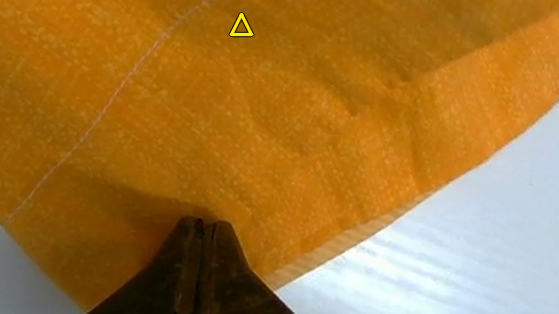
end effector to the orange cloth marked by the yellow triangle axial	2.7cm
